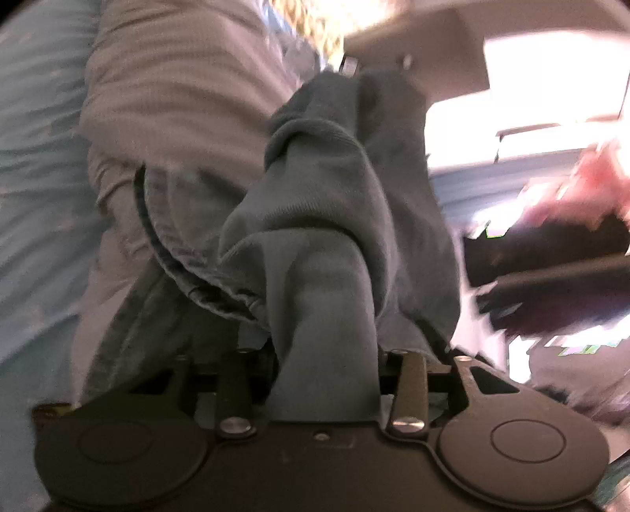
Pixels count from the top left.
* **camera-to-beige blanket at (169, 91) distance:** 0.192 m.
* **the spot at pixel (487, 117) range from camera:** 1.301 m.
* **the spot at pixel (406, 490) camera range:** 0.043 m.
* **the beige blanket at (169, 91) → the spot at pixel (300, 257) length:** 0.215 m.
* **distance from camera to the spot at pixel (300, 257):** 0.108 m.
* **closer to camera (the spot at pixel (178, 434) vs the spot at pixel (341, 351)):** The spot at pixel (178, 434).
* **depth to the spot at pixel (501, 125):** 1.331 m.
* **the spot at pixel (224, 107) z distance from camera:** 0.219 m.
